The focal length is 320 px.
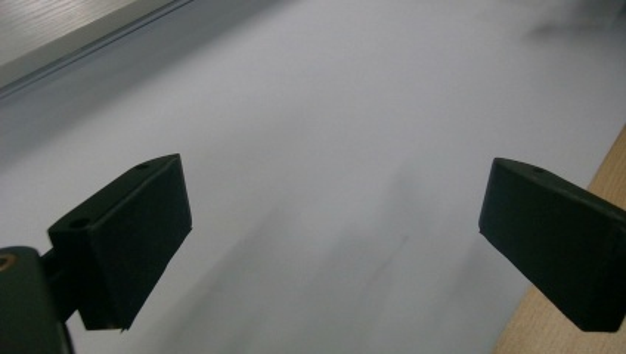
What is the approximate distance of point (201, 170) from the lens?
0.474ft

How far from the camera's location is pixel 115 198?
0.070m

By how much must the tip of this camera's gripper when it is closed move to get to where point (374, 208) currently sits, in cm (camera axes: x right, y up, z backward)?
(1.6, -1.1, -2.5)

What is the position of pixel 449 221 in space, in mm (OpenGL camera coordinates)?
(57, -19, -134)

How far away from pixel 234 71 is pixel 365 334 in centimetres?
14.4

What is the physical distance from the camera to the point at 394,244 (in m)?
0.129

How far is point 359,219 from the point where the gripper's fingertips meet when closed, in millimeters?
29

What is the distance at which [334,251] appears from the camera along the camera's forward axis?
127 millimetres

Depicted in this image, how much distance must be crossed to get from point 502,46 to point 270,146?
15.5cm

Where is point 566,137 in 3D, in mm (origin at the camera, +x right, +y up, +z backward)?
(126, 20, -158)

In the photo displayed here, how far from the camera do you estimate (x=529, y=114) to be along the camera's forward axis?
166mm

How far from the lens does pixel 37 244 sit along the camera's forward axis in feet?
0.412

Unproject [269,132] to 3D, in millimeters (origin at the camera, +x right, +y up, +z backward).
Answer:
(-21, 22, -156)

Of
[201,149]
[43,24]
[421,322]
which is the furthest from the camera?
[43,24]

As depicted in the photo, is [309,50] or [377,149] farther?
[309,50]

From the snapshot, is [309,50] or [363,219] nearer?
[363,219]

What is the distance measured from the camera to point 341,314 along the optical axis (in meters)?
0.115

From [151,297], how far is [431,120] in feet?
0.482

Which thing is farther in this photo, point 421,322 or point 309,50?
point 309,50

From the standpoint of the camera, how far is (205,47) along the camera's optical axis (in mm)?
185

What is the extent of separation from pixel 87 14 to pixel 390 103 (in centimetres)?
17.3

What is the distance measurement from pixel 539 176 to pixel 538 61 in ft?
0.504

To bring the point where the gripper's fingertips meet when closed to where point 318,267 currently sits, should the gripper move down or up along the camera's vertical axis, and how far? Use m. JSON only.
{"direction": "down", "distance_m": 0.033}

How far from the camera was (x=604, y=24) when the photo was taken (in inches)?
8.11

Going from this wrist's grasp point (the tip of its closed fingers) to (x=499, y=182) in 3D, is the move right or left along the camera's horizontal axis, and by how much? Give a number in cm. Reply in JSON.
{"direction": "right", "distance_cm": 3.9}

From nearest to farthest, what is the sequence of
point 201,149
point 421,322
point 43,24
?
point 421,322 < point 201,149 < point 43,24

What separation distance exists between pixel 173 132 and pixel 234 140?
1.19 inches
